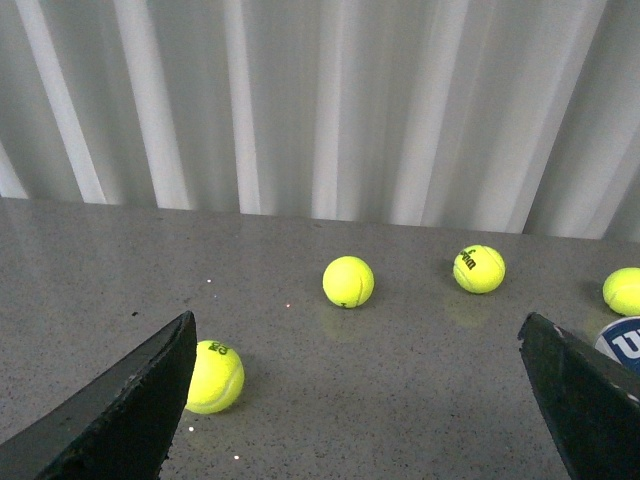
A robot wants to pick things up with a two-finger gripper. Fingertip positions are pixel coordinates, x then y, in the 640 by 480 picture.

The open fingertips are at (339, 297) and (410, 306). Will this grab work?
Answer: No

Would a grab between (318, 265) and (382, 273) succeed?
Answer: No

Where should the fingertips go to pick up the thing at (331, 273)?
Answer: [[316, 280], [380, 285]]

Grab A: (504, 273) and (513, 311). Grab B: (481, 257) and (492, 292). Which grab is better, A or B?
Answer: B

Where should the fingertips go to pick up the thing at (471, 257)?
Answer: [[446, 262], [510, 282]]

